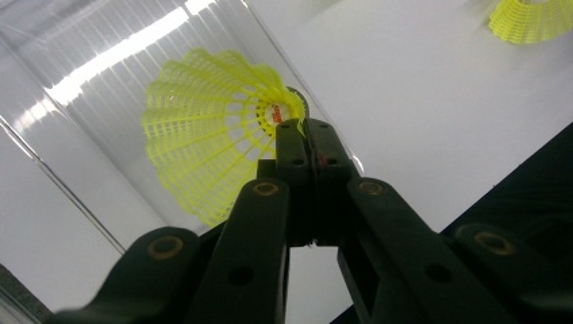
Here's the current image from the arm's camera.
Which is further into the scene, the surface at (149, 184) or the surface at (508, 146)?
The surface at (508, 146) is farther.
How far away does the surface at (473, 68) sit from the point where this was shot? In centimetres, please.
It's roughly 29.0 centimeters from the lens.
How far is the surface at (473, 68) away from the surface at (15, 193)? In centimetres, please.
About 42.3 centimeters apart.
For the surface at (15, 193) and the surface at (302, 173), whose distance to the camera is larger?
The surface at (15, 193), by depth.
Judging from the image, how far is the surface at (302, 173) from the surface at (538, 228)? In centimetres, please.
Somewhere around 42.7 centimeters.
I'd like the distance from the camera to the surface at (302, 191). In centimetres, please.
8.9 centimeters, roughly.
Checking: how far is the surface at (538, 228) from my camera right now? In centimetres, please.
Looks like 36.7 centimeters.
